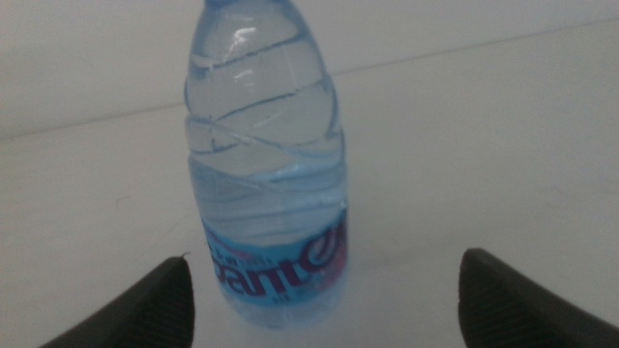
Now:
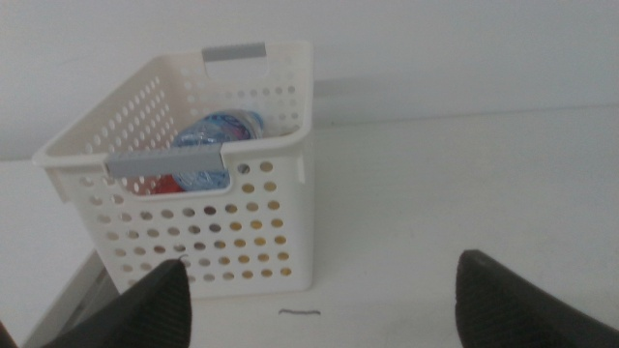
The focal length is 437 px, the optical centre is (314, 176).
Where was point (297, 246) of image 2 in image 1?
out of view
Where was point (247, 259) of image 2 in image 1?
out of view
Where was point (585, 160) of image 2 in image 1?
[376, 160]
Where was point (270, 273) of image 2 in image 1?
out of view
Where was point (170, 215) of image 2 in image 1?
out of view
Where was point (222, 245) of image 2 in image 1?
out of view
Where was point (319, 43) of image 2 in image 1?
out of view
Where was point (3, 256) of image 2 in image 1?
out of view
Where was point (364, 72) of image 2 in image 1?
[18, 44]
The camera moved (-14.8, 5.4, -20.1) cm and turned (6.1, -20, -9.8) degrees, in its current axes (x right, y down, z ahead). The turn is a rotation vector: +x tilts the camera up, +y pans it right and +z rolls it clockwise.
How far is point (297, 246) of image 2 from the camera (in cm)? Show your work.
Same point in image 1: out of view, so can't triangulate
Estimated depth ~ 33.3 cm
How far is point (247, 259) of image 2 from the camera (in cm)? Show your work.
Same point in image 1: out of view, so can't triangulate
Estimated depth ~ 33.9 cm
